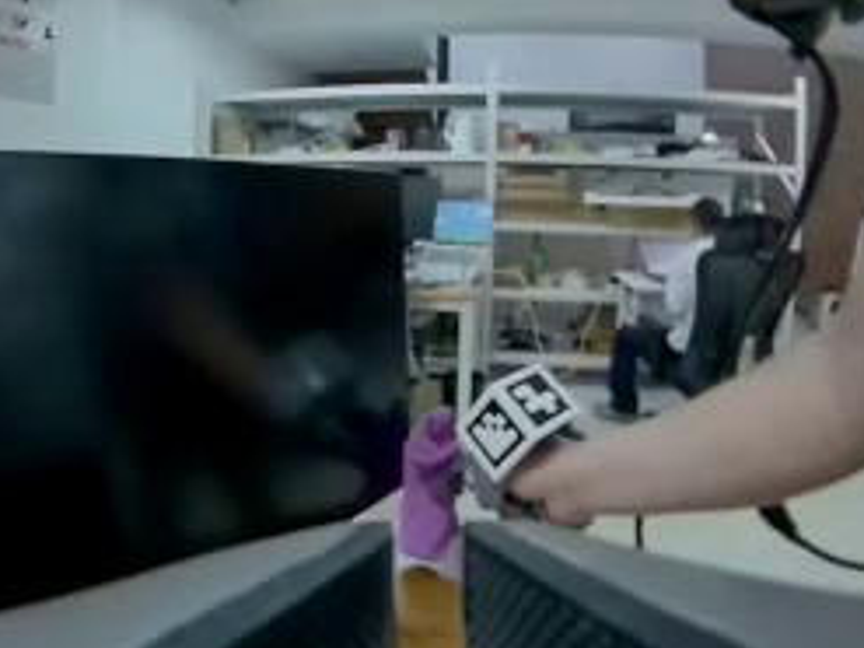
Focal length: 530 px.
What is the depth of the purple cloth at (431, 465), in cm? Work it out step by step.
Real size ~ 17.0 cm
Edges: (426, 562), (434, 412)
Size in pixels = sqrt((434 - 426)**2 + (562 - 412)**2) = 150 px
Depth = focal length * real size / size in pixels = 530 * 17.0 / 150 = 60.1 cm
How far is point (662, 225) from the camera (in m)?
2.739
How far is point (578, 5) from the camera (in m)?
3.074
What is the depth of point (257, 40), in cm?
377.7
